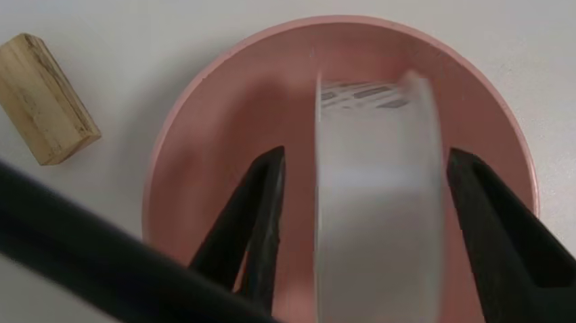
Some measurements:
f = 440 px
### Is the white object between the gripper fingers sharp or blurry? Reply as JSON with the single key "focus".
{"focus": "blurry"}

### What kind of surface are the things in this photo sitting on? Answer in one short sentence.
They are on a plain, pale, whitish-grey surface.

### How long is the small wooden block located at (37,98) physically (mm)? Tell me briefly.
Looks like 64 mm.

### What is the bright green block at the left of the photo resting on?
The block at the left is not green but a light wood colour, and it rests on a pale surface.

